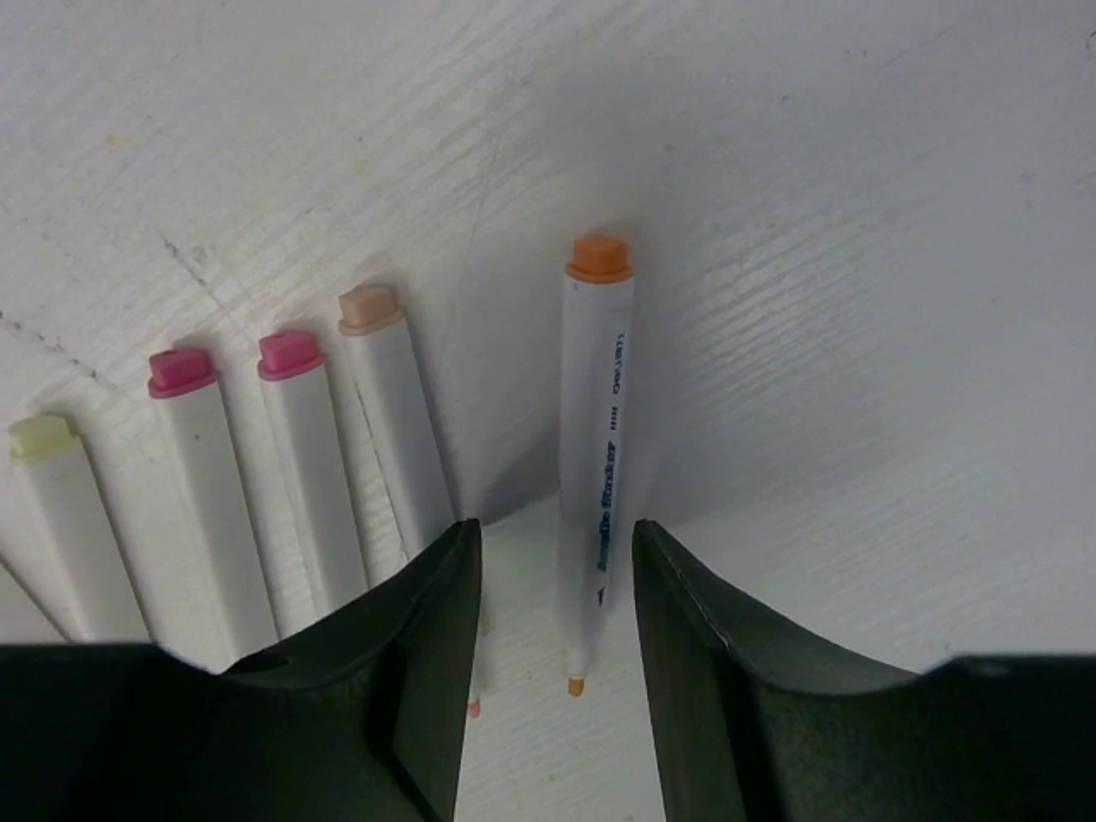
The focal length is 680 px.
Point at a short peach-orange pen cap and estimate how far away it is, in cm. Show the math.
Pixel: (600, 264)
Edge pixels: (572, 259), (627, 259)
Apparent size = 627 - 572 = 55 px
Actual size ≈ 1.0 cm
Depth = focal length · actual size / apparent size = 680 · 1.0 / 55 = 12.4 cm
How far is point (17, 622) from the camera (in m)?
0.168
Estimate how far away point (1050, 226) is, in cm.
12.8
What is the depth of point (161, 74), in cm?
12.1
